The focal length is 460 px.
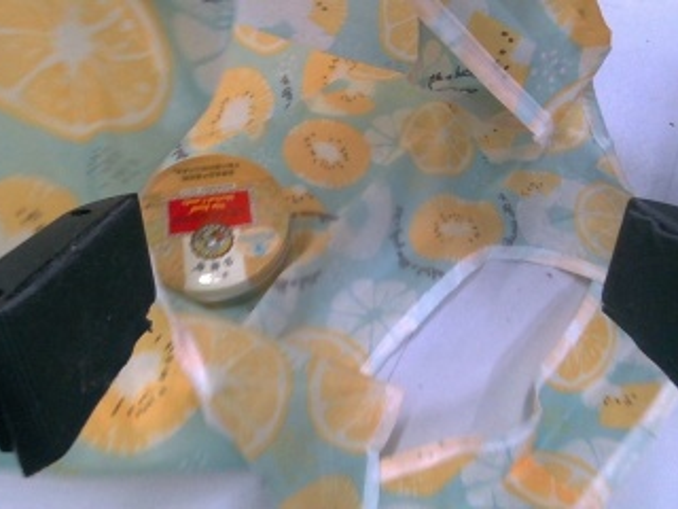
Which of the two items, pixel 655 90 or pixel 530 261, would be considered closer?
pixel 530 261

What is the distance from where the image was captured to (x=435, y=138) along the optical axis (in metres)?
0.253

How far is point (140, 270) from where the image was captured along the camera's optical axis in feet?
0.270

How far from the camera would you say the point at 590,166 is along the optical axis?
0.805 ft

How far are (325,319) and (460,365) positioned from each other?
6.4 centimetres

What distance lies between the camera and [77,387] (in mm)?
67

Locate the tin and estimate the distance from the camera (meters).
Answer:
(212, 227), 0.203 meters

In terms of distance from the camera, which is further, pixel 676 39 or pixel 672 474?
pixel 676 39

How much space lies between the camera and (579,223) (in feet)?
0.770

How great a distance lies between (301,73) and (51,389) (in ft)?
0.813

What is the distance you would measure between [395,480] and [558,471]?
2.61 inches

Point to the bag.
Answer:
(325,391)

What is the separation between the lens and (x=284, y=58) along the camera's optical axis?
279 mm

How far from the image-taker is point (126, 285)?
7.7 centimetres

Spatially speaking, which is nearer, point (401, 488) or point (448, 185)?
point (401, 488)

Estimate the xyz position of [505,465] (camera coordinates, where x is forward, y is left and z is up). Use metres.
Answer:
(0.179, -0.066, -0.083)

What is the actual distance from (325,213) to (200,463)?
0.406ft

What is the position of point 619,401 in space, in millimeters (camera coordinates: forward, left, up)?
(199, -124, -65)

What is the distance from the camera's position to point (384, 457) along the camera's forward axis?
180mm
